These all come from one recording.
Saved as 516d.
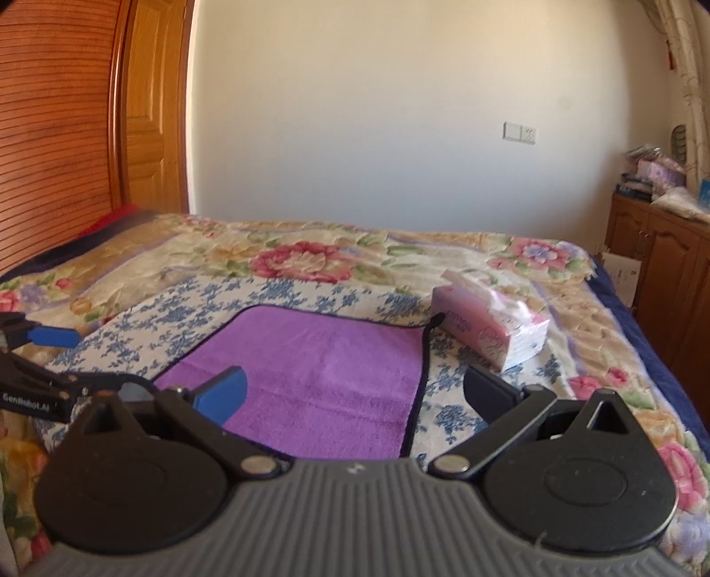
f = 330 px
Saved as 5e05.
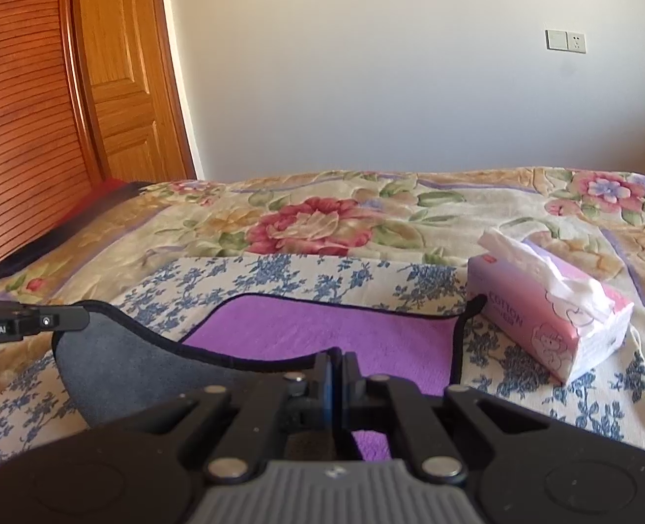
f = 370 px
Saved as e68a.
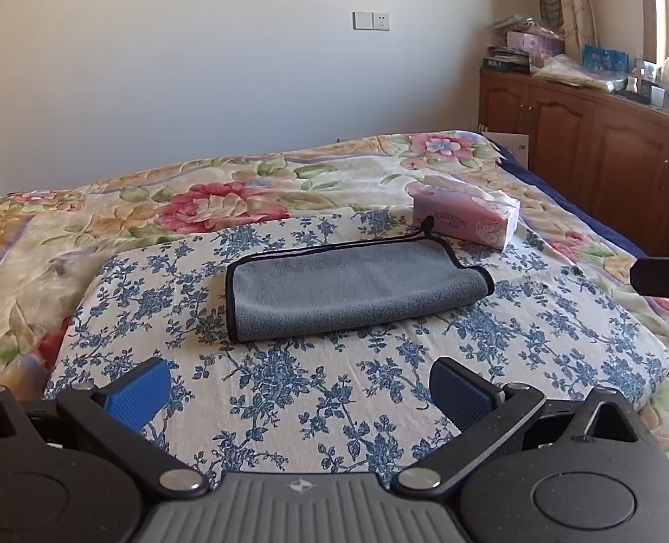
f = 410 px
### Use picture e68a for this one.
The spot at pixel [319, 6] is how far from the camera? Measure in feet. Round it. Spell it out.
Five feet.

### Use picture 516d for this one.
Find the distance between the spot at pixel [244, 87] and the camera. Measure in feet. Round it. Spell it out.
Five feet.

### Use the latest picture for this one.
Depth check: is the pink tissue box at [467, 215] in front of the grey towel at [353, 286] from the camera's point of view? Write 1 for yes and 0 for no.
0

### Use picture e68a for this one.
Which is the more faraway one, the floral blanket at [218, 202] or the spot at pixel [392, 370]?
The floral blanket at [218, 202].

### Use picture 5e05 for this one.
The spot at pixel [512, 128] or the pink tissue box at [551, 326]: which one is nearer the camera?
The pink tissue box at [551, 326].

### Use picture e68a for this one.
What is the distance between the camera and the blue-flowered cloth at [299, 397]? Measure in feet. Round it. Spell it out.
One foot.

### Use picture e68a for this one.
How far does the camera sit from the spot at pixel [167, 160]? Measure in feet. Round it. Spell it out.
Five feet.

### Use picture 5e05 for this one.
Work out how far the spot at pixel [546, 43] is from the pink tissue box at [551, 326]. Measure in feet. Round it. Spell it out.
Five feet.

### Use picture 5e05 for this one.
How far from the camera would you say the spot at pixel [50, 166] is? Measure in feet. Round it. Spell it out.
Three feet.

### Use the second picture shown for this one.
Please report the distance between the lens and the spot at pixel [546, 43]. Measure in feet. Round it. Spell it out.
Three feet.

